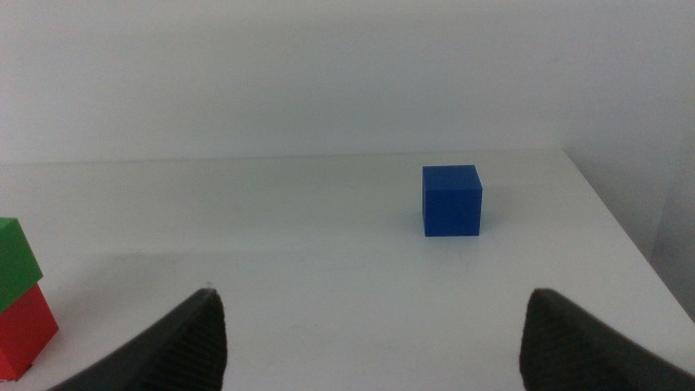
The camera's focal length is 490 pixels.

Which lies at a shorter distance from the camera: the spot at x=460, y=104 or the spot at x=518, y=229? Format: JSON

{"result": "spot at x=518, y=229"}

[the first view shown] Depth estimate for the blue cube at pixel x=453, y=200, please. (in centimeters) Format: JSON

{"result_cm": 43.4}

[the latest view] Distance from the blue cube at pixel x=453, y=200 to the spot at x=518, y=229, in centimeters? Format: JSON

{"result_cm": 7.7}

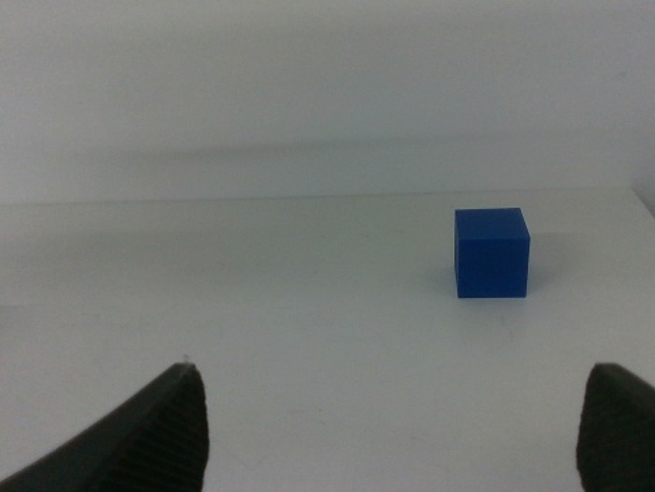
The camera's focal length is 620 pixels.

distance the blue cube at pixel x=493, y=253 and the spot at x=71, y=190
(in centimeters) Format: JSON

{"result_cm": 46.8}

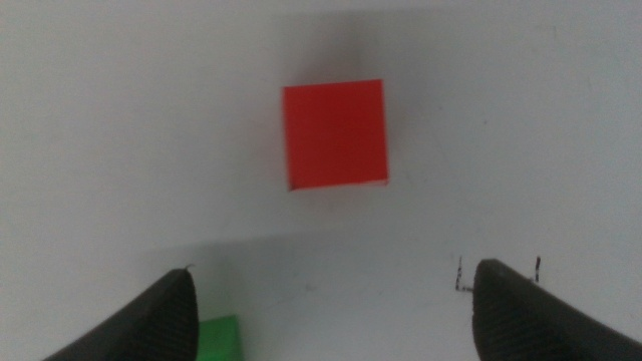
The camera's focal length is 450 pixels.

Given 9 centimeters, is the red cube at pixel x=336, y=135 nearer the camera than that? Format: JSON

{"result": false}

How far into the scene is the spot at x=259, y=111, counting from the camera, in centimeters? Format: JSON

{"result_cm": 26.6}

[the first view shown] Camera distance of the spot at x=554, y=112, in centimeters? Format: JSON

{"result_cm": 59.4}

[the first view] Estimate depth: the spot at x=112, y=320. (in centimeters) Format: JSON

{"result_cm": 38.4}

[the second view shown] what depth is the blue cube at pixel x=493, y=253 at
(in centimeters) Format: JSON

{"result_cm": 43.0}

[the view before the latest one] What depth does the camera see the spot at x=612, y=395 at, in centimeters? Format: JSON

{"result_cm": 10.2}

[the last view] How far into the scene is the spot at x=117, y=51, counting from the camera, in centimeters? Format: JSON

{"result_cm": 25.7}

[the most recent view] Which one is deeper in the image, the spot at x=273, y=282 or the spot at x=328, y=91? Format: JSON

{"result": "spot at x=273, y=282"}

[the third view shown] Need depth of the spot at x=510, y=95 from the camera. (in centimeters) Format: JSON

{"result_cm": 27.7}

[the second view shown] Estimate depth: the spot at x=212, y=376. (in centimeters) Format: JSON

{"result_cm": 40.0}

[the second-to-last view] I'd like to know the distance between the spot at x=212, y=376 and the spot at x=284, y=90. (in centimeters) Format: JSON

{"result_cm": 30.8}

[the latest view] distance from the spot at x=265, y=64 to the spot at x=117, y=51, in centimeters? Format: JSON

{"result_cm": 8.2}

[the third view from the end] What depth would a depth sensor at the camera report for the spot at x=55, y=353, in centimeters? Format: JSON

{"result_cm": 35.6}

